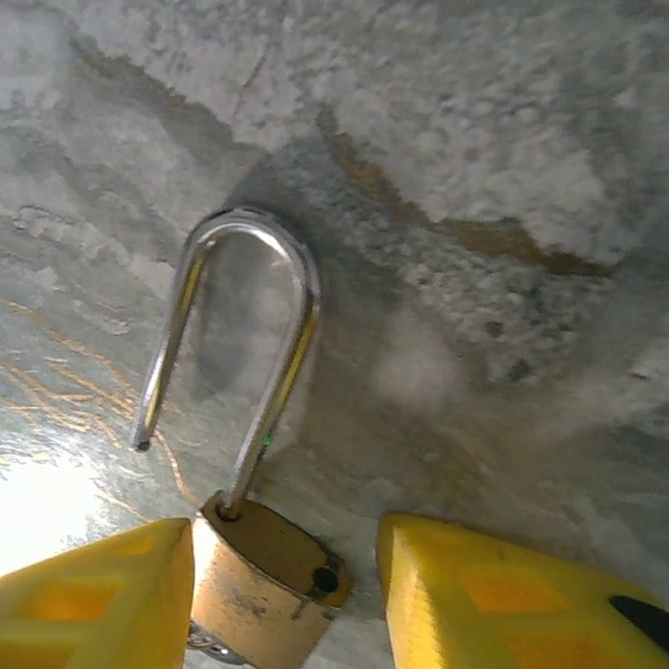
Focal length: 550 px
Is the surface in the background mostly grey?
Yes, the surface is mostly grey.

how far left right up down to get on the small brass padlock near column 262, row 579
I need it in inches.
0.2 in left; 0.2 in down.

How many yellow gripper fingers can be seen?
Two

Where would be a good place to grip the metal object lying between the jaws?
Around its solid body

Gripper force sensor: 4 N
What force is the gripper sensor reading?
The gripper force sensor reads 4 N.

